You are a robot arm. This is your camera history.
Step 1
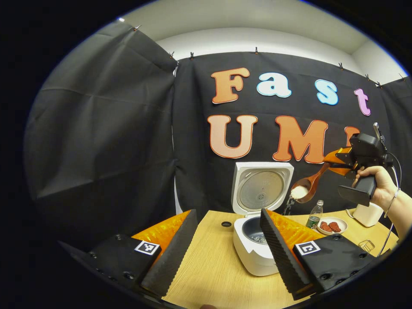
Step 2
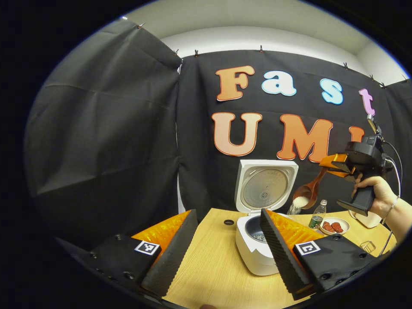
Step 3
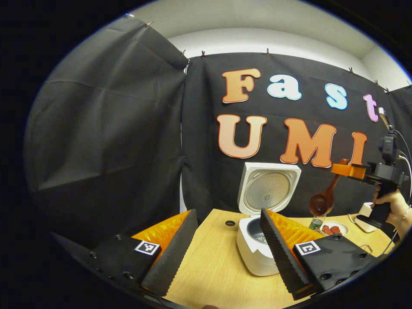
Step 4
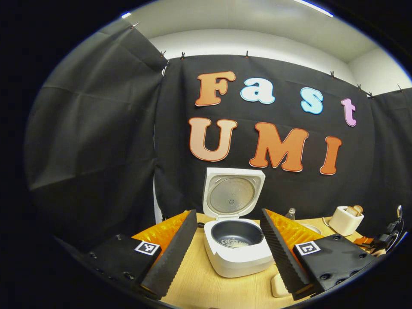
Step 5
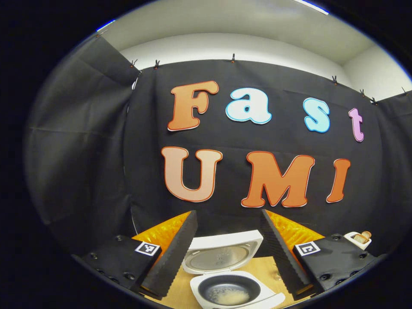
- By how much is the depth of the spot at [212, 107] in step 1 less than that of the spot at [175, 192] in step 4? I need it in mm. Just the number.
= 140
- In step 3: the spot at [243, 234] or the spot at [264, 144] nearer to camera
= spot at [243, 234]
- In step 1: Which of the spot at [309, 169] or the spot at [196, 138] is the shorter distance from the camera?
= spot at [309, 169]
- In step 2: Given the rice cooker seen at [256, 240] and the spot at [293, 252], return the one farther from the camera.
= rice cooker seen at [256, 240]
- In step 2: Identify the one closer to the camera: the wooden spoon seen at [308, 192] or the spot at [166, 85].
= wooden spoon seen at [308, 192]
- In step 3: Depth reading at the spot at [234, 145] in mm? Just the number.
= 856
